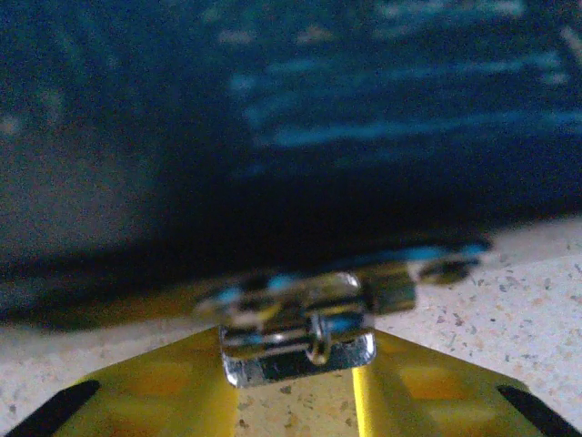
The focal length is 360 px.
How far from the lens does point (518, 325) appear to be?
10.6 cm

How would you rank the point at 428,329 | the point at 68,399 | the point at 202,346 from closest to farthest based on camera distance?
the point at 68,399 → the point at 202,346 → the point at 428,329

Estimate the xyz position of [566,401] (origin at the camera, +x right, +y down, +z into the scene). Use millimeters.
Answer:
(79, 52, 101)

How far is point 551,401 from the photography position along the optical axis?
10.0 centimetres

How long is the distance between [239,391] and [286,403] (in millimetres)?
13

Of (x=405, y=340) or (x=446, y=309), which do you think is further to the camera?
(x=446, y=309)

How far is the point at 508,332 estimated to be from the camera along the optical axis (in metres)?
0.105

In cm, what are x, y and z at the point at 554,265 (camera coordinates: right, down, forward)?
(8.6, 1.5, 11.4)

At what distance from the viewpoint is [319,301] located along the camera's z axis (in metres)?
0.064

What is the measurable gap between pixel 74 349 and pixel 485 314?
11.7cm

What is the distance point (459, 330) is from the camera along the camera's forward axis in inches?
4.09

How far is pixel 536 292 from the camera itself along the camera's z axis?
11.0cm

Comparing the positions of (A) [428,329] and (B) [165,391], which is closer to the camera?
(B) [165,391]

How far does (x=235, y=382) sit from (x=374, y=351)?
0.029 meters

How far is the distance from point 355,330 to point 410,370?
0.015 meters

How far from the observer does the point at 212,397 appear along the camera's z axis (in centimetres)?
6.9

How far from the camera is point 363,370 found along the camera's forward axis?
8.4 cm

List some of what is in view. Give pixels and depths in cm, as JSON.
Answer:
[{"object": "padlock", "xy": [300, 332], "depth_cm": 6.7}]
